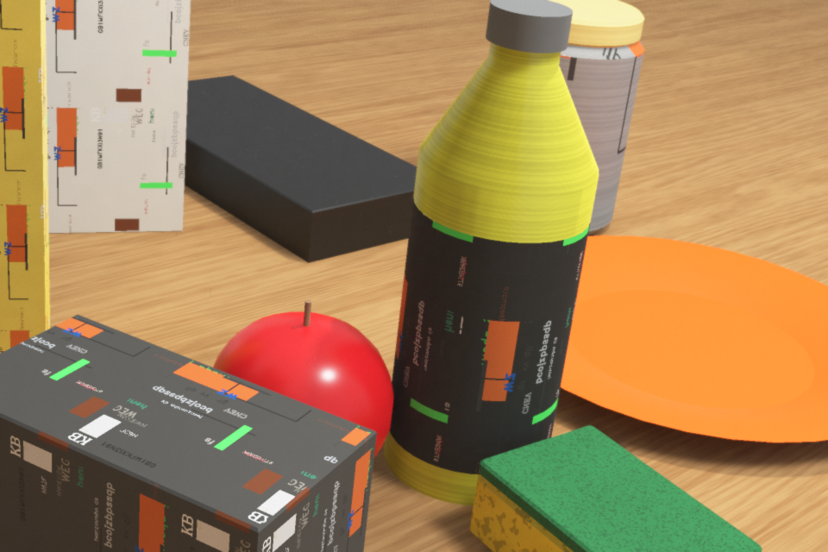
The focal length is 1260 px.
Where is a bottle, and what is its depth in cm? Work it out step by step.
Location: (492, 260)
Edges: (408, 240), (582, 262)
Size in pixels = sqrt((582 - 408)^2 + (262 - 240)^2) = 175 px
Real size ≈ 6.6 cm
Depth = focal length * real size / size in pixels = 1260 * 6.6 / 175 = 47.5 cm
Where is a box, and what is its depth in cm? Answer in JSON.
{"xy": [292, 172], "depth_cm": 73.2}
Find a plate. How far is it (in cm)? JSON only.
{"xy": [700, 340], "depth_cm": 65.3}
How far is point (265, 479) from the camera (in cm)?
36.6
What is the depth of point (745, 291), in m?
0.703
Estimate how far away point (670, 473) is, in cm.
54.2
